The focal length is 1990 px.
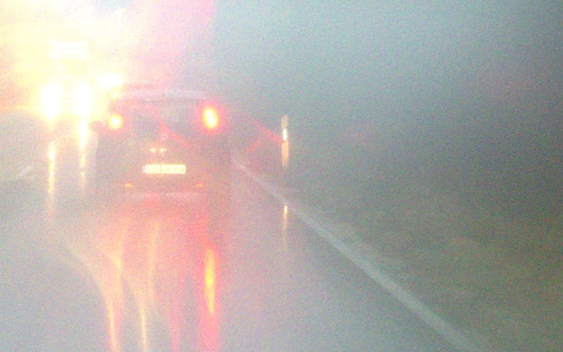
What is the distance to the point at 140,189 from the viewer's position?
76.3 feet

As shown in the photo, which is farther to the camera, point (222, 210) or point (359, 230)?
point (222, 210)

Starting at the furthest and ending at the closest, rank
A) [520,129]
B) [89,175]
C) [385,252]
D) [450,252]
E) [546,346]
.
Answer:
[520,129], [89,175], [385,252], [450,252], [546,346]

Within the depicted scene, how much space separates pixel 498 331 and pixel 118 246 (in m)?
10.7

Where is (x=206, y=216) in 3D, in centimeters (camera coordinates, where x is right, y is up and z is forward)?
(-87, -47, 2329)

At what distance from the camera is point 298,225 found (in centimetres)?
3479

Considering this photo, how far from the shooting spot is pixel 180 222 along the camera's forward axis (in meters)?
23.2

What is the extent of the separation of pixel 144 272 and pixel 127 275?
0.26 m

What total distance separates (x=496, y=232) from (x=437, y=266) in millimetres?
3248

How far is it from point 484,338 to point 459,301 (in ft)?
6.52

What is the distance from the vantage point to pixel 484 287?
14.9 metres

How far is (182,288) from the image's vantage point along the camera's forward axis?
23.4 meters

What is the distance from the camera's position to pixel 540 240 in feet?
61.0

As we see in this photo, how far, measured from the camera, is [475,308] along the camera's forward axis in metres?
14.3

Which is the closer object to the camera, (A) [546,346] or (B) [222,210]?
(A) [546,346]

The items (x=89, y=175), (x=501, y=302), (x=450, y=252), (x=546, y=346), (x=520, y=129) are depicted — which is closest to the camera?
(x=546, y=346)

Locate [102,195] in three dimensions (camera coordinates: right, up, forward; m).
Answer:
(-2.11, -0.23, 23.34)

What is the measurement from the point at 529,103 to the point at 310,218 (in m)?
4.97

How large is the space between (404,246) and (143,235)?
5289mm

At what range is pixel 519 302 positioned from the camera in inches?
541

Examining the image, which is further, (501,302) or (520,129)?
(520,129)

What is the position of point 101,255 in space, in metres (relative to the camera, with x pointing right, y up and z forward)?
(-2.10, -0.92, 23.20)

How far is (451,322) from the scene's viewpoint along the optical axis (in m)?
13.3
